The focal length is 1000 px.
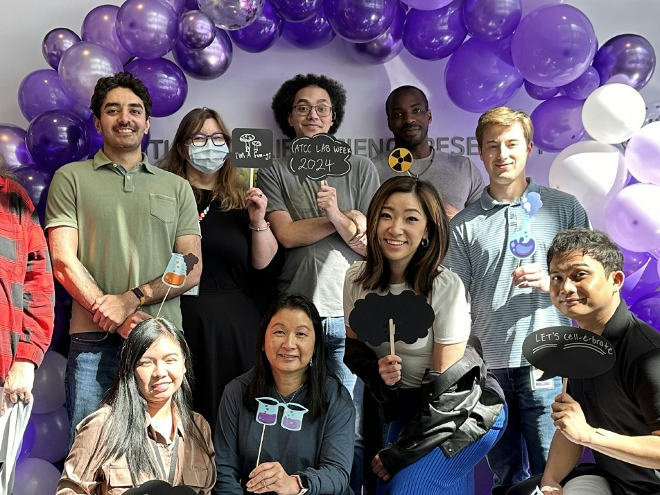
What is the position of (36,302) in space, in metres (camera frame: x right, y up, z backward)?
(-0.89, -0.17, -2.98)

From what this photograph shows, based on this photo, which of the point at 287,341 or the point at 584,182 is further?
the point at 584,182

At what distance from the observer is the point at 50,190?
10.6 ft

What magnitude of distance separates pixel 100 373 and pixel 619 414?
5.17 ft

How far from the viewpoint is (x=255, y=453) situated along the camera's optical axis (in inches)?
111

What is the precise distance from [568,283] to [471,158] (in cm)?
153

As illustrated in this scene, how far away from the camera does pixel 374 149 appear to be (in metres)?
4.10

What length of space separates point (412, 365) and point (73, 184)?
1.23 metres

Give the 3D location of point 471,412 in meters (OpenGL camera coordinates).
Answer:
(0.39, -0.46, -2.78)

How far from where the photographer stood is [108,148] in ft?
10.7

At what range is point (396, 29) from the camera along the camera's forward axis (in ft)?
12.7

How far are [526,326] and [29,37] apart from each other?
2221 millimetres

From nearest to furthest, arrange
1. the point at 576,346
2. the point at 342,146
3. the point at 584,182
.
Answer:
the point at 576,346 → the point at 342,146 → the point at 584,182

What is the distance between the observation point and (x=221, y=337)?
333 centimetres

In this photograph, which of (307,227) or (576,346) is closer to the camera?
(576,346)

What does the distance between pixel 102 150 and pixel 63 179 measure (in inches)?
6.9

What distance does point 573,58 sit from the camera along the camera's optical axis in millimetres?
3562

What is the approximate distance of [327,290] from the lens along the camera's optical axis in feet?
11.3

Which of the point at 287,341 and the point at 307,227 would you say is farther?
the point at 307,227

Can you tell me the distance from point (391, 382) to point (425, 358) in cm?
13

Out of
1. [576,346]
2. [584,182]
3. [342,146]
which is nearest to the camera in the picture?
[576,346]

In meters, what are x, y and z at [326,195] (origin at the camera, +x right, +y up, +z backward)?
(-0.01, 0.17, -3.25)

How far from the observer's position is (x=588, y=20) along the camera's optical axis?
145 inches
